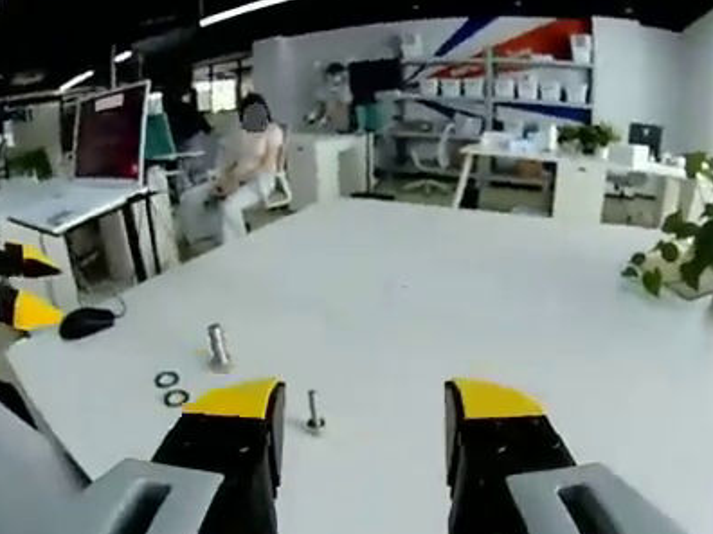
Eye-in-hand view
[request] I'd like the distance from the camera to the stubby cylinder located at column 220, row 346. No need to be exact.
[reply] 0.47 meters
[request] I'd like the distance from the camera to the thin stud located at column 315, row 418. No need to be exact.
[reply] 0.39 meters
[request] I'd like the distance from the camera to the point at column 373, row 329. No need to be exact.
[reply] 0.59 meters
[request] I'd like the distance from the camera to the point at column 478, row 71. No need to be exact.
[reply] 4.73 meters
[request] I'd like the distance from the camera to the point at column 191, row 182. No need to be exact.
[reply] 2.93 meters
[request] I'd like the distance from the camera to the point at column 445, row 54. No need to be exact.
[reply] 4.92 meters
